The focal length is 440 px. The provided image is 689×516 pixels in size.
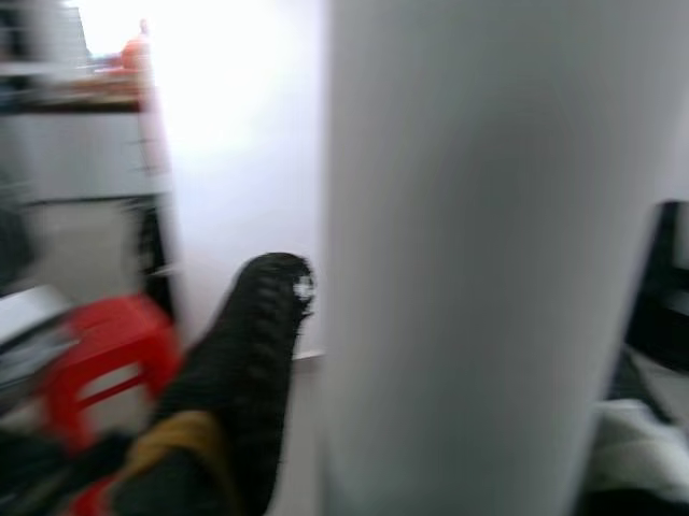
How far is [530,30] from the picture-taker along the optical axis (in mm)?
101

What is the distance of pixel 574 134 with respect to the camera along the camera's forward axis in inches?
5.65

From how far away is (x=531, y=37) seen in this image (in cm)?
10.0

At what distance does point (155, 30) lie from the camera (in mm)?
915

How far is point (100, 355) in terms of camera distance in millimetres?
855

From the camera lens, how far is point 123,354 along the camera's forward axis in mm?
880

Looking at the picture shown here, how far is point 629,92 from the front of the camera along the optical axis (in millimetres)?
112

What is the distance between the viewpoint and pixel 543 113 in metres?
0.142

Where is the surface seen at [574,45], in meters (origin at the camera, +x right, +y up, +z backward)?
(0.053, 0.047, -0.099)

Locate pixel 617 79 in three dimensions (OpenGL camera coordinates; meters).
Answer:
(0.065, 0.041, -0.103)

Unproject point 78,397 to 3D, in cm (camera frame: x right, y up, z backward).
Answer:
(-52.7, -29.3, -84.6)

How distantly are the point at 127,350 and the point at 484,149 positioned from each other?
920mm

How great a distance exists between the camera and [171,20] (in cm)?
91.6
